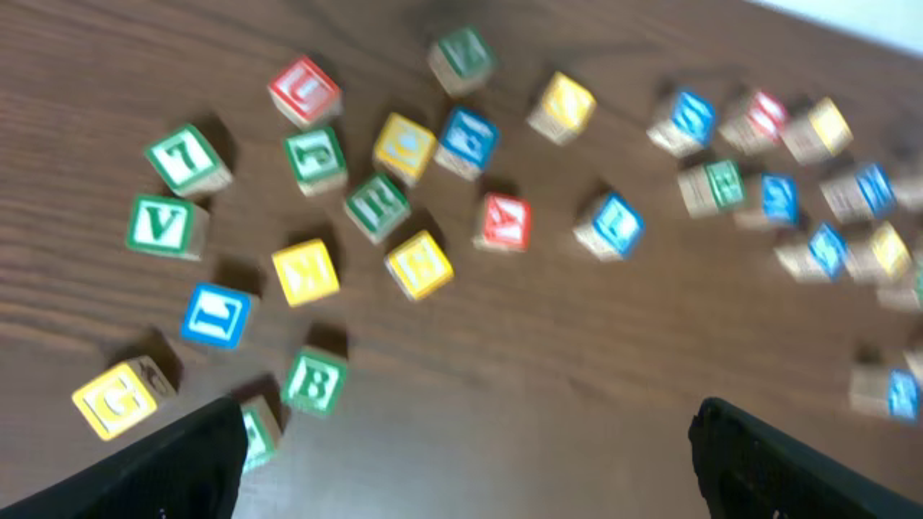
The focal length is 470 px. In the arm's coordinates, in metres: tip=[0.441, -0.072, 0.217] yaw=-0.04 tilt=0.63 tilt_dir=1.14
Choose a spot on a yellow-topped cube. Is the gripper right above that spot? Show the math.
Yellow-topped cube: at (405, 144)
Going straight down, the gripper lands at: (373, 348)
Error right in the picture: about 0.012 m
Error up in the picture: about 0.127 m
Picture right, in the arm's axes = (cos(yaw), sin(yaw)) = (cos(-0.04), sin(-0.04)) = (0.999, -0.040)
Picture up, in the arm's axes = (-sin(yaw), cos(yaw)) = (0.040, 0.999)
Move = error right * picture right + error up * picture up = 0.012 * (0.999, -0.040) + 0.127 * (0.040, 0.999) = (0.017, 0.126) m
Goal = tip + move = (0.441, -0.072) + (0.017, 0.126) = (0.458, 0.054) m
Distance to move = sqrt(0.017^2 + 0.126^2) = 0.127 m
Lined up (within 0.02 m)? 0.127 >= 0.02, so no
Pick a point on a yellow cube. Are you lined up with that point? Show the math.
Yellow cube: at (303, 264)
Going straight down, the gripper lands at: (373, 348)
Error right in the picture: about -0.044 m
Error up in the picture: about 0.050 m
Picture right, in the arm's axes = (cos(yaw), sin(yaw)) = (cos(-0.04), sin(-0.04)) = (0.999, -0.040)
Picture up, in the arm's axes = (-sin(yaw), cos(yaw)) = (0.040, 0.999)
Move = error right * picture right + error up * picture up = -0.044 * (0.999, -0.040) + 0.050 * (0.040, 0.999) = (-0.042, 0.052) m
Goal = tip + move = (0.441, -0.072) + (-0.042, 0.052) = (0.399, -0.020) m
Distance to move = sqrt((-0.042)^2 + 0.052^2) = 0.067 m
Lined up (within 0.02 m)? 0.067 >= 0.02, so no
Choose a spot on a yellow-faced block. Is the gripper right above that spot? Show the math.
Yellow-faced block: at (120, 398)
Going straight down, the gripper lands at: (373, 348)
Error right in the picture: about -0.133 m
Error up in the picture: about -0.024 m
Picture right, in the arm's axes = (cos(yaw), sin(yaw)) = (cos(-0.04), sin(-0.04)) = (0.999, -0.040)
Picture up, in the arm's axes = (-sin(yaw), cos(yaw)) = (0.040, 0.999)
Move = error right * picture right + error up * picture up = -0.133 * (0.999, -0.040) + (-0.024) * (0.040, 0.999) = (-0.134, -0.019) m
Goal = tip + move = (0.441, -0.072) + (-0.134, -0.019) = (0.307, -0.091) m
Distance to move = sqrt((-0.134)^2 + (-0.019)^2) = 0.135 m
Lined up (within 0.02 m)? 0.135 >= 0.02, so no
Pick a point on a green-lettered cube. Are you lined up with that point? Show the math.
Green-lettered cube: at (168, 224)
Going straight down, the gripper lands at: (373, 348)
Error right in the picture: about -0.117 m
Error up in the picture: about 0.069 m
Picture right, in the arm's axes = (cos(yaw), sin(yaw)) = (cos(-0.04), sin(-0.04)) = (0.999, -0.040)
Picture up, in the arm's axes = (-sin(yaw), cos(yaw)) = (0.040, 0.999)
Move = error right * picture right + error up * picture up = -0.117 * (0.999, -0.040) + 0.069 * (0.040, 0.999) = (-0.114, 0.074) m
Goal = tip + move = (0.441, -0.072) + (-0.114, 0.074) = (0.327, 0.002) m
Distance to move = sqrt((-0.114)^2 + 0.074^2) = 0.136 m
Lined up (within 0.02 m)? 0.136 >= 0.02, so no
